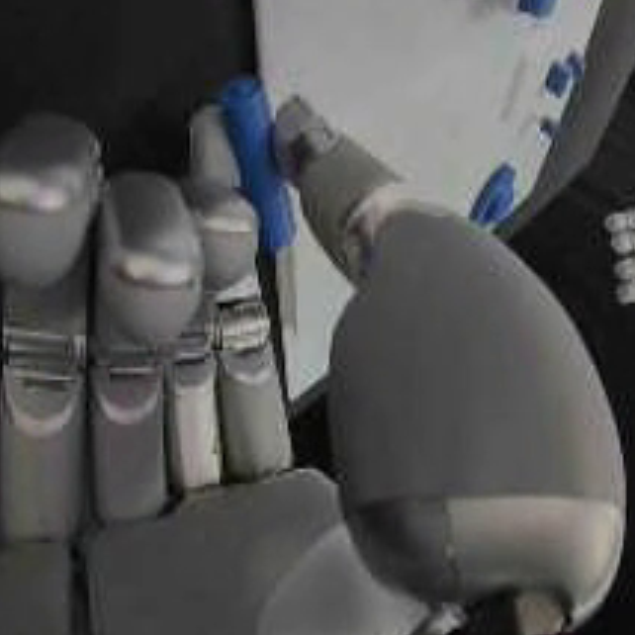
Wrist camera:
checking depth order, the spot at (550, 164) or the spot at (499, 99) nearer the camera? the spot at (499, 99)
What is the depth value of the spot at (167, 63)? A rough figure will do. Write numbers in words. twelve centimetres
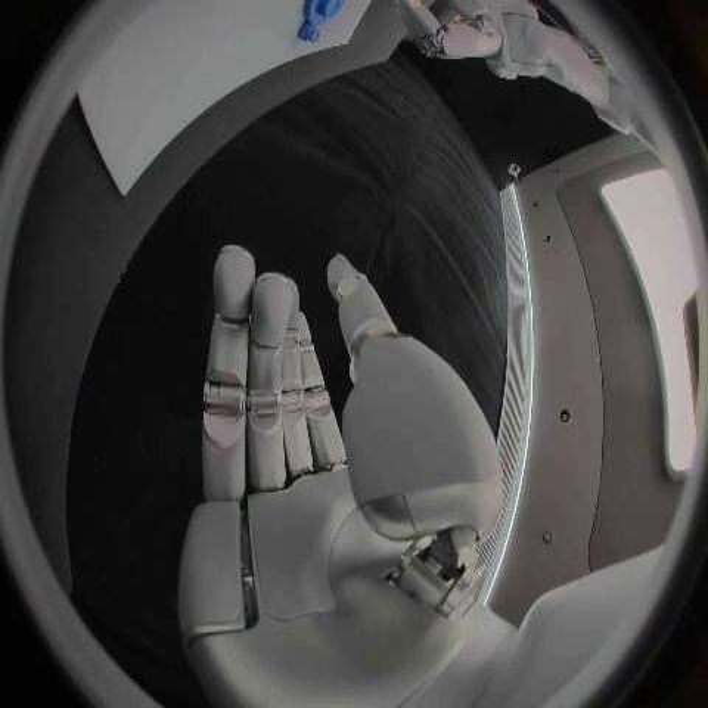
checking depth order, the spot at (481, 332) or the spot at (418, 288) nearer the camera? the spot at (418, 288)
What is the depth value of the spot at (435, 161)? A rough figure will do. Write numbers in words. one hundred twelve centimetres
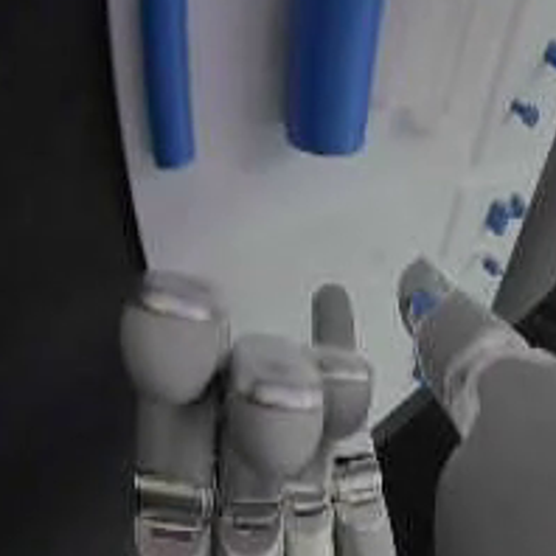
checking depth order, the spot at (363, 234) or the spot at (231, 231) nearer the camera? the spot at (231, 231)
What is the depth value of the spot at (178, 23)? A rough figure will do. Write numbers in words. eleven centimetres
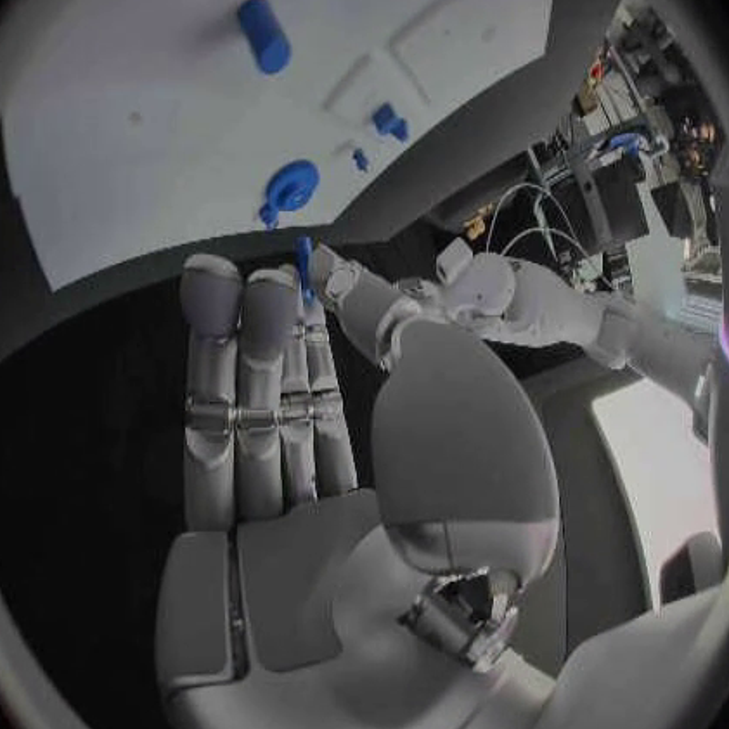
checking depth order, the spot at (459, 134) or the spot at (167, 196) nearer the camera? the spot at (167, 196)
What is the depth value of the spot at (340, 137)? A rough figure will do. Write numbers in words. nineteen centimetres
